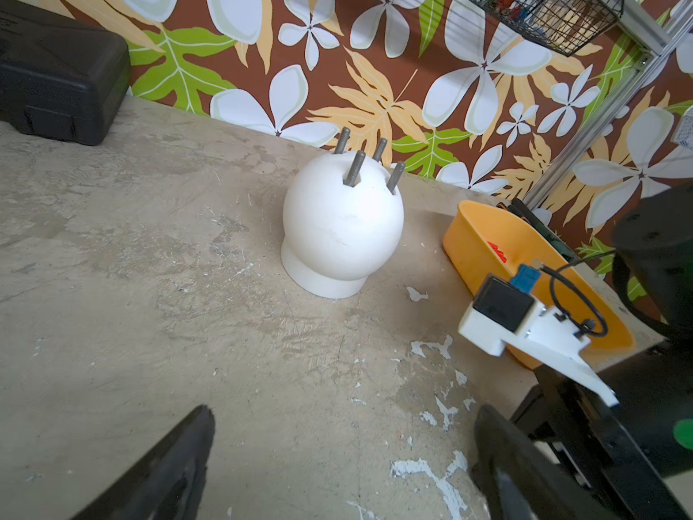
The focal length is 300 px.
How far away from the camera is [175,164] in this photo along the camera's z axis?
35.2 centimetres

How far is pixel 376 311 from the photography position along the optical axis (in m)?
0.31

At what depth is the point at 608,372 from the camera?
0.19 meters

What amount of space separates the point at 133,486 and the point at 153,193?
30.6 centimetres

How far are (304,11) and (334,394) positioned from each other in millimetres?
500

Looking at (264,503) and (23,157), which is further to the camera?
(23,157)

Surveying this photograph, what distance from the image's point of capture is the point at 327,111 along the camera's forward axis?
55.1 centimetres

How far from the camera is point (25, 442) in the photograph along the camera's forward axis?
15.3 cm

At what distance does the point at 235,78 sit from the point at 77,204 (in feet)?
1.05

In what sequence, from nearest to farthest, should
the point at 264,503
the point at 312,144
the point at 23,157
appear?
the point at 264,503
the point at 23,157
the point at 312,144

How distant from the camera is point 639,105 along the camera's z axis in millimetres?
666

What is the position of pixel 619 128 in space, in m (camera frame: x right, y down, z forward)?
(0.648, -0.293, 0.696)

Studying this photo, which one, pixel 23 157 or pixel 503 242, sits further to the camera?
pixel 503 242

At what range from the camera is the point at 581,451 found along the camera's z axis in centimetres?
16.9

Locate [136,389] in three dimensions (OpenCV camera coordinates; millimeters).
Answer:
(-130, 75, 186)

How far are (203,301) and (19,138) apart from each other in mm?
250

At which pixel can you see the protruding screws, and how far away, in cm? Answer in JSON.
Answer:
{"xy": [358, 162], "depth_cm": 23.9}

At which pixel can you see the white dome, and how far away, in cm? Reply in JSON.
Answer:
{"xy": [339, 224], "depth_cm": 24.0}

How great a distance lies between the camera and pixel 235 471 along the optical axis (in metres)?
0.18
